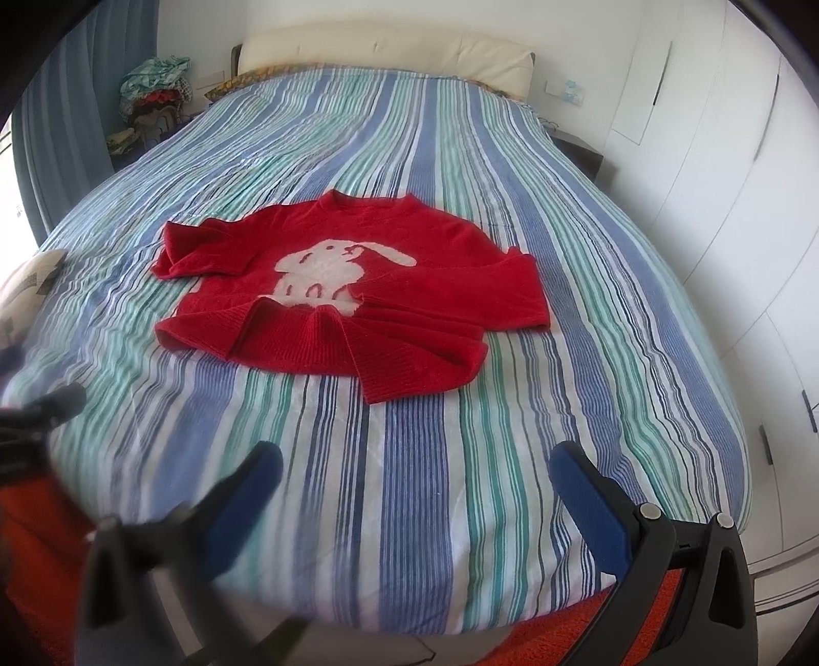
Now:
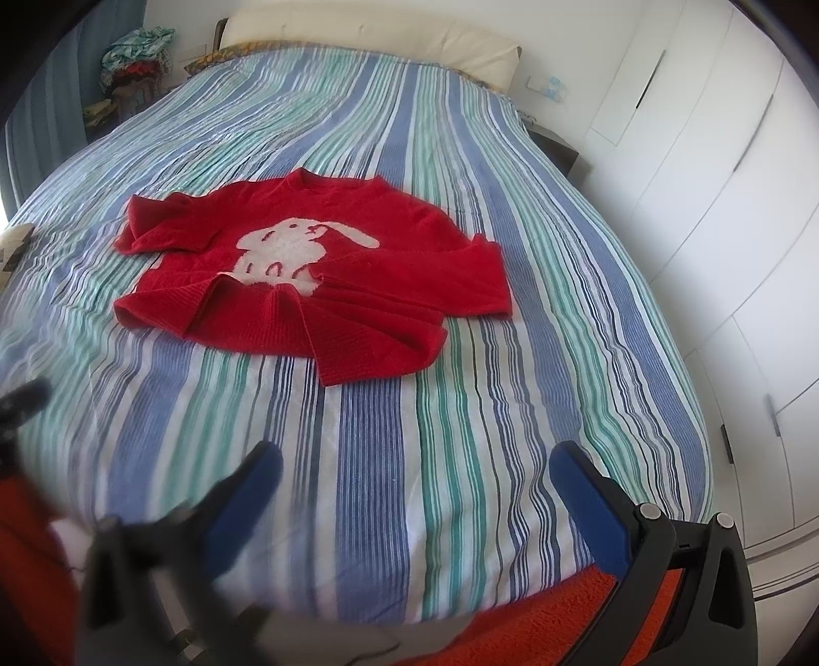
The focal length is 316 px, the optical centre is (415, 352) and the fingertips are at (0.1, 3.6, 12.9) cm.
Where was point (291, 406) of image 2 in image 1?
[336, 423]
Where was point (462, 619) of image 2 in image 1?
[502, 629]
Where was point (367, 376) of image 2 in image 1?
[411, 393]
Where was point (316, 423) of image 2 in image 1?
[361, 440]
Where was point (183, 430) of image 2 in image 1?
[228, 448]
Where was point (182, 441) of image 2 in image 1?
[228, 458]
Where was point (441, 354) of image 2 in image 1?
[483, 368]
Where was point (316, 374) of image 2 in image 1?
[361, 392]
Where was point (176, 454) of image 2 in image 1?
[221, 471]
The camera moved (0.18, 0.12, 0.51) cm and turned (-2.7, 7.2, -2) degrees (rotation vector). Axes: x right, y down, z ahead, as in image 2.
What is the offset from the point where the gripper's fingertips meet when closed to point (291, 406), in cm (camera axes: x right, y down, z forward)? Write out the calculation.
In image 1: (336, 423)
Lens distortion: small
With the camera's turn undone = (336, 423) rotated by (2.7, -7.2, 2) degrees = (291, 406)
Disparity in x = 291 - 291 = 0 px, too small to triangulate
Depth ≈ 23.7 cm
Right of the camera ≈ -10.0 cm
Down from the camera ≈ 4.3 cm
From the fingertips = (right, down, depth) - fingertips = (-10.0, 4.3, 23.7) - (0.1, 3.6, 12.9) = (-10.1, 0.7, 10.8) cm
Would closing now pinch that exact spot? no
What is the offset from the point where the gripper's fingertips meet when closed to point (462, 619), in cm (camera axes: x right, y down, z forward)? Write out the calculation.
In image 1: (502, 629)
Lens distortion: too large to triangulate
Depth ≈ 18.2 cm
Right of the camera ≈ 3.7 cm
Down from the camera ≈ 21.1 cm
From the fingertips = (right, down, depth) - fingertips = (3.7, 21.1, 18.2) - (0.1, 3.6, 12.9) = (3.6, 17.5, 5.3) cm
Would closing now pinch that exact spot? no
